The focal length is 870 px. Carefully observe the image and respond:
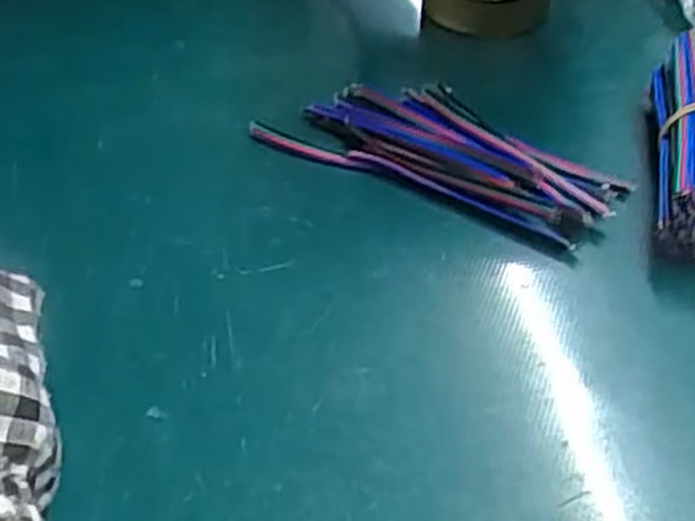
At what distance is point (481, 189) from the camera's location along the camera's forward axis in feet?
1.070

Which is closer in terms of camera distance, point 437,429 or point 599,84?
point 437,429

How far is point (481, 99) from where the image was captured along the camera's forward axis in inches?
16.47

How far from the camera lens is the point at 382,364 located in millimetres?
281

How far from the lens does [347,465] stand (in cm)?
25.4

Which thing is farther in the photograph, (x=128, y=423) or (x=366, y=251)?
(x=366, y=251)

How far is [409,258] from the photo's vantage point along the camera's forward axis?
0.312 metres

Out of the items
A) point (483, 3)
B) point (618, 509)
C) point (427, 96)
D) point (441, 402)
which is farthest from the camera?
point (483, 3)

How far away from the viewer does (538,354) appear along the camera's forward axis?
276 millimetres

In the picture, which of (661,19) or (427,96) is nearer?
(427,96)

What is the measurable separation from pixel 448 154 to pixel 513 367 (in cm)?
9.8

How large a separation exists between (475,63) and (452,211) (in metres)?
0.121

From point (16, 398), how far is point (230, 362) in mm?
82

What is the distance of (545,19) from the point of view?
0.411 m

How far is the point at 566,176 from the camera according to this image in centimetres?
32.1

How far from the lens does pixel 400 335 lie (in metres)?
0.288

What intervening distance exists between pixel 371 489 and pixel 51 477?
0.086m

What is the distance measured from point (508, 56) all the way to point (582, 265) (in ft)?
0.464

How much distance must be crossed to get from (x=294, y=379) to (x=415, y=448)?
4.6 centimetres

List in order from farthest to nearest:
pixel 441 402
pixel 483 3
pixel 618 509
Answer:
pixel 483 3 → pixel 441 402 → pixel 618 509

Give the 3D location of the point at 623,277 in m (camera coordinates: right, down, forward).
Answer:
(0.097, 0.006, 0.303)

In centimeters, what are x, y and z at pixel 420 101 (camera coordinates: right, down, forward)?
(3.0, -6.6, 36.0)

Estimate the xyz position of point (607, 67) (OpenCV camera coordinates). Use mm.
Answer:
(118, -87, 390)
